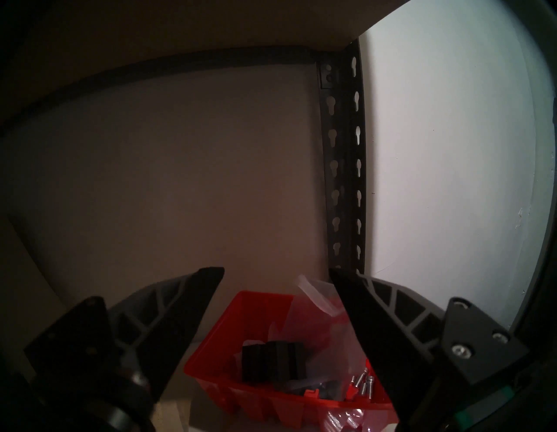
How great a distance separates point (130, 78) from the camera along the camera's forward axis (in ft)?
0.613

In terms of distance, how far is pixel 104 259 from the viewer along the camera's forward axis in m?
0.247

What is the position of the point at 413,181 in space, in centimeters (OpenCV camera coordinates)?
(21.8, -5.2, 31.8)

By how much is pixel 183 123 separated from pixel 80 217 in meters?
0.175

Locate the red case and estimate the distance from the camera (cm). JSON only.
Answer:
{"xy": [217, 346], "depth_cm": 17.7}

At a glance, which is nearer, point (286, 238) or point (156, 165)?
point (156, 165)

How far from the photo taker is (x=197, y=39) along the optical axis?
0.158m

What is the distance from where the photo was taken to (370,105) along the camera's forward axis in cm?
26.9

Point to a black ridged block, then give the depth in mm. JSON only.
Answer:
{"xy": [273, 361], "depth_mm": 134}

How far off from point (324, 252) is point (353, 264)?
1.75 inches

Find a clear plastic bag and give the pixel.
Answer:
[319, 304]

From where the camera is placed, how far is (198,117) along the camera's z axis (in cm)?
22.2

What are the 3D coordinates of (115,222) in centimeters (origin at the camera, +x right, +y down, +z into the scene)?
(-19.7, 0.9, 23.8)

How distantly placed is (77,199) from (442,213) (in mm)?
558

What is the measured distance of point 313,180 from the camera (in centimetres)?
27.5

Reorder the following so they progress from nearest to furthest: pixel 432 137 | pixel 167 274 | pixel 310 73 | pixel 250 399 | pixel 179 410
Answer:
pixel 250 399 < pixel 179 410 < pixel 310 73 < pixel 167 274 < pixel 432 137

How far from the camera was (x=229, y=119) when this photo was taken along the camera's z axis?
230 millimetres

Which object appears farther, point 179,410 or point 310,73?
point 310,73

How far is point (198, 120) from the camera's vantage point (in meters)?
0.224

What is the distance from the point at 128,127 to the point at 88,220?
0.410 feet
